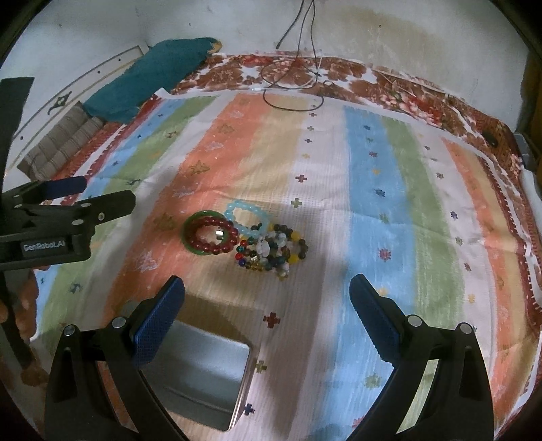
Prompt: Estimate how far from the lens the point at (316, 398) is.
a: 3.5 cm b: 9.8 cm c: 16.4 cm d: 5.8 cm
Response: c: 16.4 cm

Prompt: which one is more distant the point at (251, 132) or the point at (391, 277)
a: the point at (391, 277) b: the point at (251, 132)
Response: b: the point at (251, 132)

Prompt: please estimate depth for the point at (283, 257)
a: 45.4 cm b: 25.8 cm
Response: b: 25.8 cm

Prompt: the point at (294, 255) further from lens than the point at (181, 81)
a: No b: Yes
Response: a: No

Prompt: Guess how far the point at (384, 123) is from the lens.
a: 46.5 cm b: 19.0 cm c: 29.7 cm
Response: a: 46.5 cm

Prompt: Estimate the distance that separates the point at (391, 277) and the point at (316, 398).
a: 18.1 cm b: 9.1 cm c: 4.5 cm
Response: a: 18.1 cm

